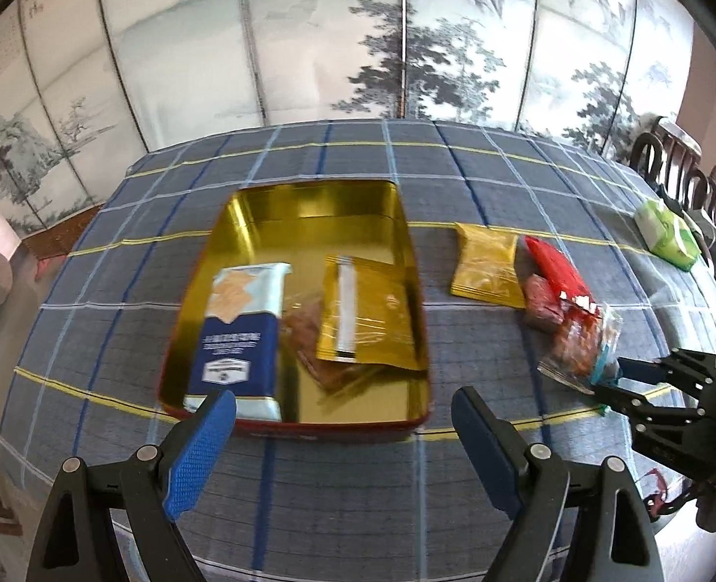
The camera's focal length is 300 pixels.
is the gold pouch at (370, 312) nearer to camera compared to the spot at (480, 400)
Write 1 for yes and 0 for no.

0

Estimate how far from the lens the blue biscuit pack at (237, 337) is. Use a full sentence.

The camera sees the blue biscuit pack at (237, 337) at a depth of 7.1 inches.

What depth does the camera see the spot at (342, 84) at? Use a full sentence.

From the viewpoint of this photo, the spot at (342, 84) is 33.1 inches away.

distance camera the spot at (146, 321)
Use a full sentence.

Judging by eye, the spot at (146, 321) is 9.8 inches from the camera.

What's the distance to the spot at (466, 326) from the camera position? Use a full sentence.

Seen from the camera, the spot at (466, 326) lies at a depth of 9.6 inches.

